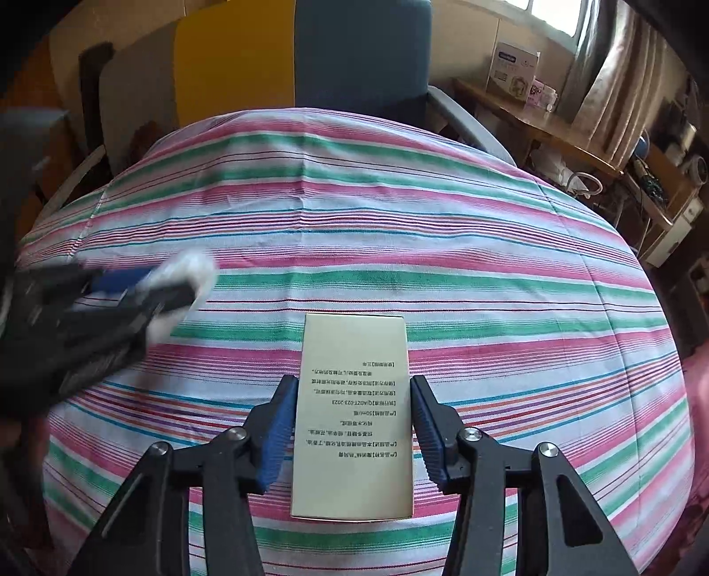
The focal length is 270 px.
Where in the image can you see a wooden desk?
(532,114)

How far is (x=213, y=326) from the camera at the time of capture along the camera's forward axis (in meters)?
0.182

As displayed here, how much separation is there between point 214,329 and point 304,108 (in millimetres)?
295

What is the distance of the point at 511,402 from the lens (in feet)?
0.528

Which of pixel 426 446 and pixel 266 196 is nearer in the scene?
pixel 426 446

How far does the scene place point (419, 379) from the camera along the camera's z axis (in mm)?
115

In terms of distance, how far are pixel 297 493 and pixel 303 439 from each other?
2.4cm

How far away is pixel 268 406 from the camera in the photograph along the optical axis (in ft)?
0.309

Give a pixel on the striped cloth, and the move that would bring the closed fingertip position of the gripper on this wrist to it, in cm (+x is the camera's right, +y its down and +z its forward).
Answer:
(399, 230), offset (4.1, -10.6, 10.7)

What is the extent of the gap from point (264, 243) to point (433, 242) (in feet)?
0.489

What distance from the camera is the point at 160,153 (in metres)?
0.254

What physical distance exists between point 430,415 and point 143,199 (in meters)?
0.391

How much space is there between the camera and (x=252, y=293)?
0.198 meters

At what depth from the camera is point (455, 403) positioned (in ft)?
0.530

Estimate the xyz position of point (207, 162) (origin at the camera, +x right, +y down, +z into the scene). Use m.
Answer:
(-0.171, -0.171, 0.255)

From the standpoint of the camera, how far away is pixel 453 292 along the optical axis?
206 mm

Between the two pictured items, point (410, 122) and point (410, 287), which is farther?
point (410, 122)

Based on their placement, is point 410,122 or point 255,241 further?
point 410,122

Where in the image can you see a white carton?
(514,71)

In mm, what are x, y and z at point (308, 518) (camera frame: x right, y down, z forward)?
(-18, 86, 85)
